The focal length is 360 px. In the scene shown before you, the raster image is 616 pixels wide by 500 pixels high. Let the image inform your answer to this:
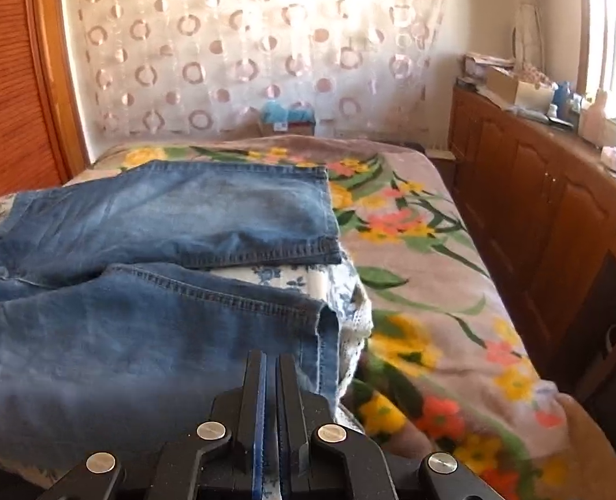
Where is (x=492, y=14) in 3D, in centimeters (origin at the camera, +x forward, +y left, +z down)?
(163.7, -118.4, -146.6)

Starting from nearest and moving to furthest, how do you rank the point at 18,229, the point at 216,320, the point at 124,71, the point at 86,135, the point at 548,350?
1. the point at 216,320
2. the point at 18,229
3. the point at 548,350
4. the point at 124,71
5. the point at 86,135

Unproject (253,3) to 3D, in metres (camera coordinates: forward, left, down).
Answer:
(1.692, 0.268, -1.440)

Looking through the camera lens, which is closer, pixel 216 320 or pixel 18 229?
pixel 216 320

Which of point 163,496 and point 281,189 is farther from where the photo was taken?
point 281,189

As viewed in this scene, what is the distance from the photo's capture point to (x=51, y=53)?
1.586m

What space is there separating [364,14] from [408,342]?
6.158 ft

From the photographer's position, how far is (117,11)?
64.11 inches

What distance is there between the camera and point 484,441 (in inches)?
16.92

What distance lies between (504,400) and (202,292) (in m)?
0.509

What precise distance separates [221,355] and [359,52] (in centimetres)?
205.1

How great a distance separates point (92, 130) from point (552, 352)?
2.913 metres

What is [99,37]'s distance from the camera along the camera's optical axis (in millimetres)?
1719

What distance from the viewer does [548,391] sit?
515 mm

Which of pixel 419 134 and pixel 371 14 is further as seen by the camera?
pixel 419 134

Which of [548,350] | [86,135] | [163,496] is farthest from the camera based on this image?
[86,135]

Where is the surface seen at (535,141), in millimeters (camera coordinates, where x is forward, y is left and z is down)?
(1180, -930, -443)

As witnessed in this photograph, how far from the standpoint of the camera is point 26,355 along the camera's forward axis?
0.232 metres

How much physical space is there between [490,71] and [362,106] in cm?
81.2

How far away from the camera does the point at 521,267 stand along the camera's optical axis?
1.343 meters

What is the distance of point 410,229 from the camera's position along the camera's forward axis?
37.12 inches

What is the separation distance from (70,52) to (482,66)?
256.5cm

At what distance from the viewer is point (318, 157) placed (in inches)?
54.04
